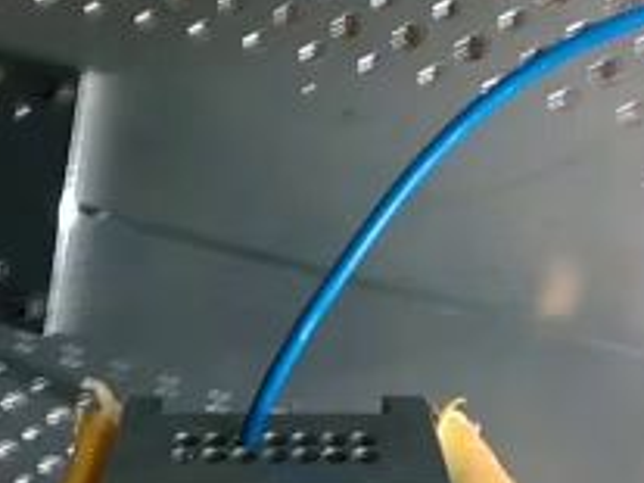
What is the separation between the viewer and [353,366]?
31.4 cm

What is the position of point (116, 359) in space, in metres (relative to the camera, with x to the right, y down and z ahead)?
(-0.075, 0.043, 0.336)

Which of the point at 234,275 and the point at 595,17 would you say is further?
the point at 234,275

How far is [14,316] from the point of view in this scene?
340 mm

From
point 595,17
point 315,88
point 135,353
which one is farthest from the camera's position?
point 135,353

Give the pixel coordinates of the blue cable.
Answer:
(458, 132)

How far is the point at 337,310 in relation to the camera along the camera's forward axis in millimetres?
314

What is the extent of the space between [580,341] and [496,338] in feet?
0.08

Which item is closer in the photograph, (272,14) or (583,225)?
(583,225)

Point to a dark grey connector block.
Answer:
(281,468)

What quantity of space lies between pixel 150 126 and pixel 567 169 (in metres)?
0.14

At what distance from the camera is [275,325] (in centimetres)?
32.0

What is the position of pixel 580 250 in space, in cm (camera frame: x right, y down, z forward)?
(7.9, 0.3, 29.3)

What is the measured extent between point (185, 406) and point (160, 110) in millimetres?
105

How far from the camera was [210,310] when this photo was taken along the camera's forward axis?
0.33m

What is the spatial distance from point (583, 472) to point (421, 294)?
0.246 ft

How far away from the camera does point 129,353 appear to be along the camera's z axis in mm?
335

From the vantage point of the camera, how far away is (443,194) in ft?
0.99

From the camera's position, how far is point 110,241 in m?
0.33
